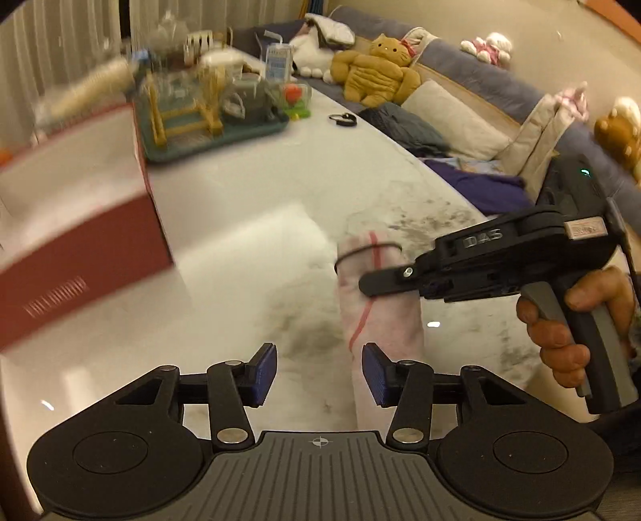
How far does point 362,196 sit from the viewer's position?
38.8 cm

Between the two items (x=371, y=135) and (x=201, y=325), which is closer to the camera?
(x=201, y=325)

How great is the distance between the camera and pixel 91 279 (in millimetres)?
212

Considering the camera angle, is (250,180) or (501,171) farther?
(501,171)

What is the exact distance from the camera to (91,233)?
0.598 feet

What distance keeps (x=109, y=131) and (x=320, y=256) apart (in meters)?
0.336

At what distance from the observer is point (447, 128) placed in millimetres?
1074

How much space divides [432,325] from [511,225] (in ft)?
0.580

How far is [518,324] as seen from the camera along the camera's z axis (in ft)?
1.017

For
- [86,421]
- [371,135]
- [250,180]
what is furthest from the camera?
[371,135]

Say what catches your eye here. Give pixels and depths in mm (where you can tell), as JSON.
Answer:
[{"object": "red box", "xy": [76, 257], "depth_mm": 185}, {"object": "bag", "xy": [381, 317]}, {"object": "sofa", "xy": [493, 80], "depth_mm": 947}, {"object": "pale marble table", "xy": [248, 192], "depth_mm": 351}]

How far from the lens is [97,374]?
7.62 inches

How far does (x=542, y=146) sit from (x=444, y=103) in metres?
0.466

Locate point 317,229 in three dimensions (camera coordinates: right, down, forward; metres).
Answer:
(-0.005, -0.053, 0.336)

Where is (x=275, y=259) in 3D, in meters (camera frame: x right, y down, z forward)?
(-0.047, -0.017, 0.300)

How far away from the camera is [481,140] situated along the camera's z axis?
1006 millimetres

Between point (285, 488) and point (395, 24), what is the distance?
1931 millimetres

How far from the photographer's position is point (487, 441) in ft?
0.170
